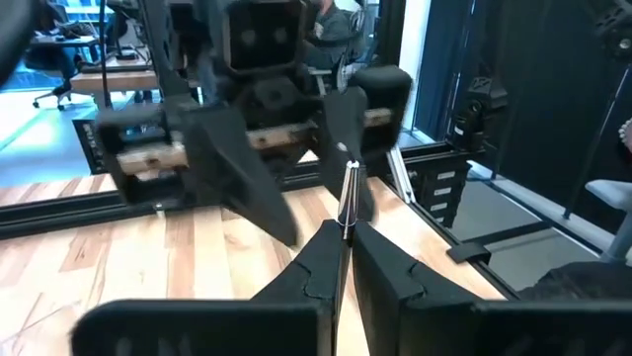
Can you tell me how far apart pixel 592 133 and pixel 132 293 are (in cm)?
222.4

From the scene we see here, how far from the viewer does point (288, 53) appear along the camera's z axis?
0.623 feet

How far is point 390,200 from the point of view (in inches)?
23.23

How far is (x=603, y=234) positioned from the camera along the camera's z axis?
5.681 ft

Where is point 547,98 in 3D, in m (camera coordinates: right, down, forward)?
(1.391, -0.501, 1.918)

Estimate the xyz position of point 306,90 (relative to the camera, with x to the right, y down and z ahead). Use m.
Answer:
(-0.007, -0.058, 0.204)

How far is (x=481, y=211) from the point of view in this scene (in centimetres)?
198.3

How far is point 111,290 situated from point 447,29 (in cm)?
285.6

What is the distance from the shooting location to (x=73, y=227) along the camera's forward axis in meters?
0.509

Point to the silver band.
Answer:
(346,226)

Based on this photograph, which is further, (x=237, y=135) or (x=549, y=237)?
(x=549, y=237)

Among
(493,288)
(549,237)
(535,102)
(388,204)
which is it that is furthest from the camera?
(535,102)

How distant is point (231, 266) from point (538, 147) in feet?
7.309

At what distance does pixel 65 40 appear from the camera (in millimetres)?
3029

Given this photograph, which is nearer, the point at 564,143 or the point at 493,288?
the point at 493,288

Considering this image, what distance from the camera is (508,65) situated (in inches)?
82.90

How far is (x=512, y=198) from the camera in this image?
6.936 feet

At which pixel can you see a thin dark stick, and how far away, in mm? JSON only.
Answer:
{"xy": [348, 193], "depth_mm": 104}

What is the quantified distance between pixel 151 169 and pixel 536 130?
7.851 feet
